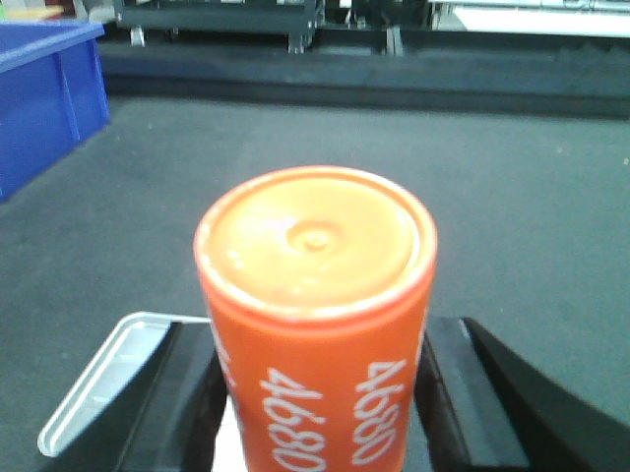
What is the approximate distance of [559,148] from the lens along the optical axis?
80.7 cm

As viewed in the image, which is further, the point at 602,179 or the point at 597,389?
the point at 602,179

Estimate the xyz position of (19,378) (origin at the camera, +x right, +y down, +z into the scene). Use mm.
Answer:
(-242, 131, 405)

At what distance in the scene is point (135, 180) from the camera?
2.300ft

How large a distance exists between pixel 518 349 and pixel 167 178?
508 millimetres

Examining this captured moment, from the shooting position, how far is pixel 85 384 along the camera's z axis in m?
0.395

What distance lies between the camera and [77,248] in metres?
0.560

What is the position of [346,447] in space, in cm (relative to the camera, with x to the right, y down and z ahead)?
(0.6, 4.3, 9.1)

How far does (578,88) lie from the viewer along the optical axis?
907mm

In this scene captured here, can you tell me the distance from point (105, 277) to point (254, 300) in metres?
0.489

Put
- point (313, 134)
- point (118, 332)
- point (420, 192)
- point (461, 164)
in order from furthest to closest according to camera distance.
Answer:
point (313, 134)
point (461, 164)
point (420, 192)
point (118, 332)

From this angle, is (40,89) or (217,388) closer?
(217,388)

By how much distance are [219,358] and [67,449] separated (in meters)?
0.031

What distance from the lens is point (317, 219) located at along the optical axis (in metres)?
0.092

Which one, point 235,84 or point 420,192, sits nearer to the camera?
point 420,192

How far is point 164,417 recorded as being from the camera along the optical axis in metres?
0.078

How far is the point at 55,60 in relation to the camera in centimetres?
70.9

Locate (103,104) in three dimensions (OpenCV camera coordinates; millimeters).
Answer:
(-362, -197, 848)

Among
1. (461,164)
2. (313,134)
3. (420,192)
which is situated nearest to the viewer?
(420,192)

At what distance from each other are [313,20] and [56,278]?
50.83 inches

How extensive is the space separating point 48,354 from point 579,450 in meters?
0.457

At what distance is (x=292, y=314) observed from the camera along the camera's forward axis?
0.241 feet

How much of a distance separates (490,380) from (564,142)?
851 millimetres
